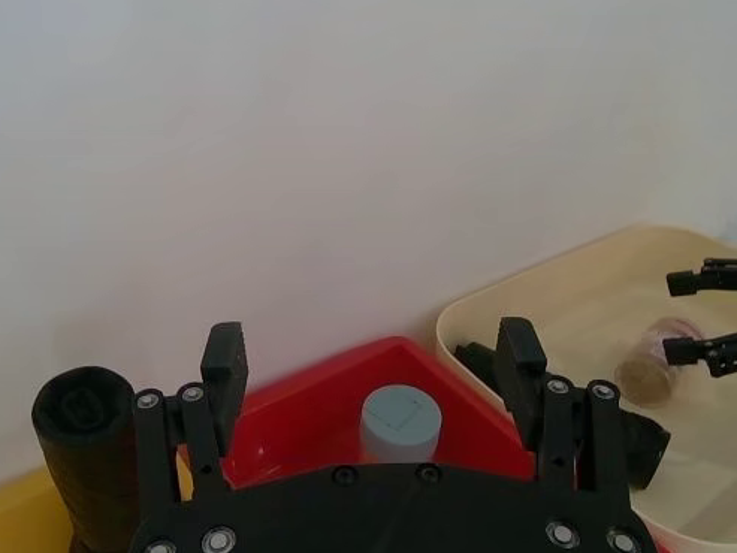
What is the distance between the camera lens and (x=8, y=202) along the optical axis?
26.2 centimetres

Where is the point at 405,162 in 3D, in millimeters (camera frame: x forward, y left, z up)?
(396, -25, 76)

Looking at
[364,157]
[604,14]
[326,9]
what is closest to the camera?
[326,9]

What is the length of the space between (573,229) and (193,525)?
0.530 meters

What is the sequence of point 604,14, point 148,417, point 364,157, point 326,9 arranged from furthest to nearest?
point 604,14 > point 364,157 > point 326,9 > point 148,417

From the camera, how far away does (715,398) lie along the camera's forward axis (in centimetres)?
57.1

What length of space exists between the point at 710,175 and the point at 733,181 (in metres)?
0.061

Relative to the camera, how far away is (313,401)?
1.394ft

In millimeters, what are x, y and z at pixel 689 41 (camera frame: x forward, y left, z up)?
(527, -284, 208)

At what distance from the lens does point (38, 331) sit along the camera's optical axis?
0.986 ft

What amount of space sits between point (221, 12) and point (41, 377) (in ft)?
0.702

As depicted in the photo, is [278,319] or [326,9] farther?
[278,319]

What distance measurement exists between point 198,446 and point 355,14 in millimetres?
259

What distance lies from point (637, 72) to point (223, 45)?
1.243 ft

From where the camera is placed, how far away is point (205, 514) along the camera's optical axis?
0.365 ft

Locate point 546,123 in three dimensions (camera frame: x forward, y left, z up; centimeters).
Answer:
(47.0, -14.1, 12.1)

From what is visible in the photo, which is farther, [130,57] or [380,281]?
[380,281]

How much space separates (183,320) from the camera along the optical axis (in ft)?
1.143

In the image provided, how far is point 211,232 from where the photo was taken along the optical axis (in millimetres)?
328

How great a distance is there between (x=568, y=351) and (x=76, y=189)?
482mm

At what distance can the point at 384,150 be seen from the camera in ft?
1.245

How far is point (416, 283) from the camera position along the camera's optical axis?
18.22 inches

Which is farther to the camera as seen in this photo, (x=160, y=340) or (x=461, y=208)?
(x=461, y=208)
